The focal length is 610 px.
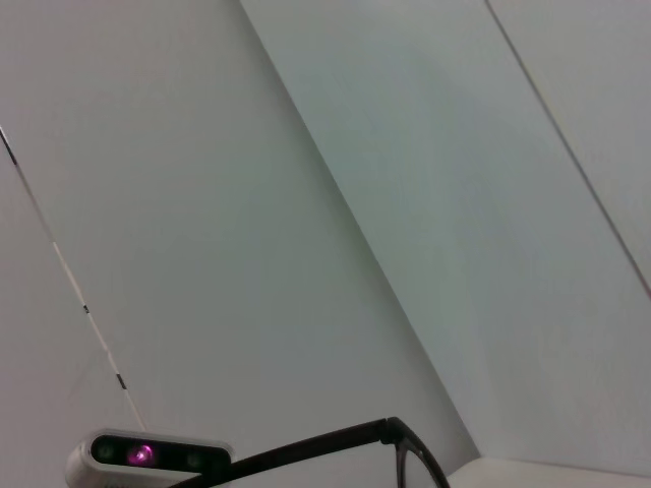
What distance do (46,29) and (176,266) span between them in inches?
12.38

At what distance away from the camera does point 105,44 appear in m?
0.747

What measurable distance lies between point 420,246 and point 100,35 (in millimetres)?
460

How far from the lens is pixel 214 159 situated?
0.768m

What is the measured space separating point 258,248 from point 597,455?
43.4 centimetres

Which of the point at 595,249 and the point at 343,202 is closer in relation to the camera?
the point at 595,249

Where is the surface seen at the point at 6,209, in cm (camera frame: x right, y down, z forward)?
(-35.1, -3.9, 67.0)

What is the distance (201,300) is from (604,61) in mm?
488

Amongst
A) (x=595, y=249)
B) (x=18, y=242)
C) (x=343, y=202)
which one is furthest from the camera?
(x=343, y=202)

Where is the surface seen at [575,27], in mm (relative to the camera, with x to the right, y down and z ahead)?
(178, -160, 458)

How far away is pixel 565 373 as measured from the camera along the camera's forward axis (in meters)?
0.598

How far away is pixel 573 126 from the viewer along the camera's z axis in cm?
48.5

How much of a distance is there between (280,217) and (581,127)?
40.3cm

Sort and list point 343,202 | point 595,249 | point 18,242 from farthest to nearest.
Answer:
point 343,202 → point 18,242 → point 595,249

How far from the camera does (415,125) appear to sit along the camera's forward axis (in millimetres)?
653

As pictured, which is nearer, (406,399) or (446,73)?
(446,73)

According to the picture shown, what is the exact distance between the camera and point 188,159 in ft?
2.479

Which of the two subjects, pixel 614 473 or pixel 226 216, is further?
pixel 226 216

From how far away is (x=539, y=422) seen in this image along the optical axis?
669mm

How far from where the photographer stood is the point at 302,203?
79.8cm

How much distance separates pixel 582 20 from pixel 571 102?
0.060 meters

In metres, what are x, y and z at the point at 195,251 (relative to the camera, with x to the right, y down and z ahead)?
(-0.163, 0.007, 0.735)

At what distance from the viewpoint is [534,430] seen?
682 millimetres
